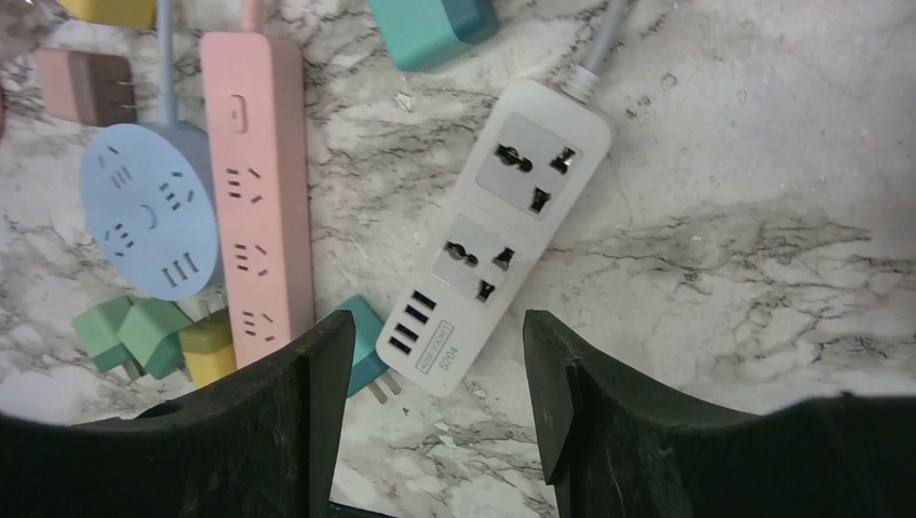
Along the approach axis, how far is the round blue socket ahead of the jaws? Reply in plain English.

Close to 5.1in.

Would the hand remain short of the teal plug at pixel (371, 369) following a 2in forward move along its axis? (yes/no)

No

Let me know the depth of the white adapter at pixel (542, 146). Reply in plain English.

Approximately 7.4in.

How far across, left or right, is the teal plug at pixel (371, 369) from the jaws? Reply in plain English.

I'd say 1.7in left.

how far left or right do the fingers have to go to be in line with the round blue socket
Reply in plain English.

Just about 6.8in left.

Should the jaws be shifted right to match up with the pink power strip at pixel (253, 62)? (yes/no)

No

How deep is the pink power strip relative to the fingertips, in the gripper's pointing direction? Reply in plain English.

Looks like 5.4in.

